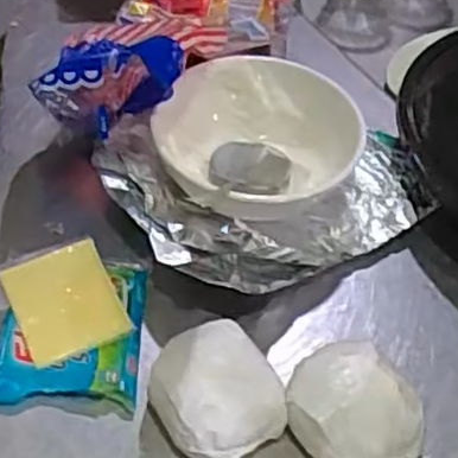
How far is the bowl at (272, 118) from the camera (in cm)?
65.9
